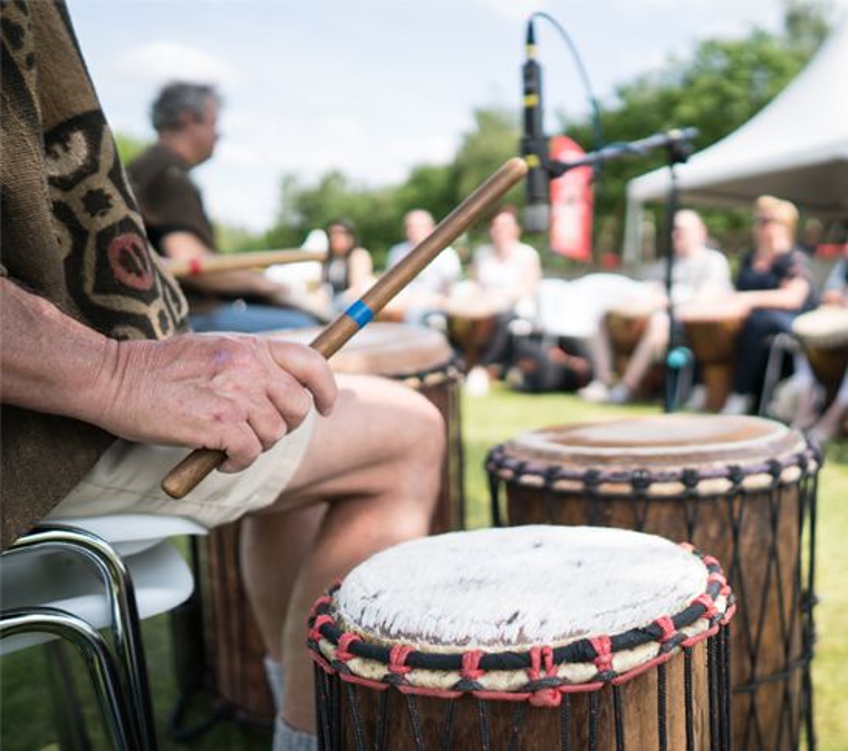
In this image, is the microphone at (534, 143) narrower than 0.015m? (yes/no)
No

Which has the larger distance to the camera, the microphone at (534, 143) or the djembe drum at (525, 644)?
The microphone

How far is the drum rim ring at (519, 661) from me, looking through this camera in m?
~1.047m

